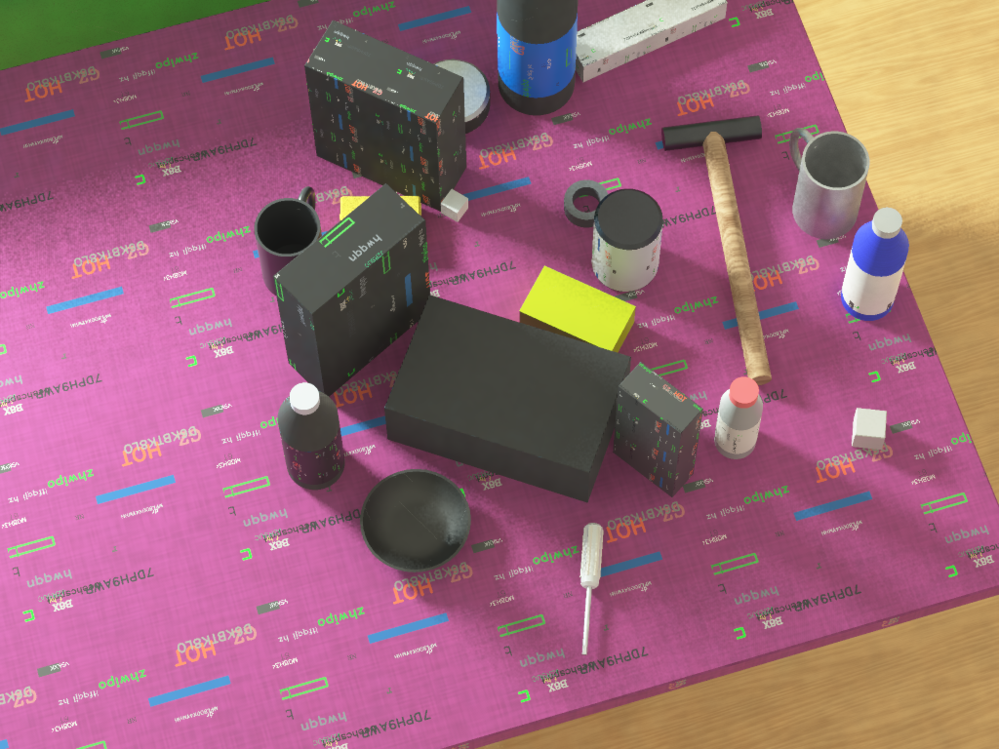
[request] In this picture, how far from the camera is the bottle located at (875, 266)? No need to be exact.
[reply] 2.9 m
[request] In the actual world, the box located at (386, 114) is how far from the bottle located at (875, 266)? No need to be exact.
[reply] 0.5 m
[request] How far from the camera would you say the point at (410, 267) is? No need to be exact.
[reply] 2.9 m
[request] dist the hammer located at (729, 224) to the point at (419, 261)? No need to be exact.
[reply] 0.4 m
[request] Looking at this photo, what's the depth of the hammer located at (729, 224)? No need to be exact.
[reply] 3.0 m
[request] Depth to the point at (708, 122), please. No need to be exact.
[reply] 3.1 m
[request] What's the range from the camera to the point at (526, 434)? No need to be exact.
[reply] 2.9 m
[request] Tell me the distance between the point at (279, 247) and the point at (526, 434). No need to be exact.
[reply] 0.4 m
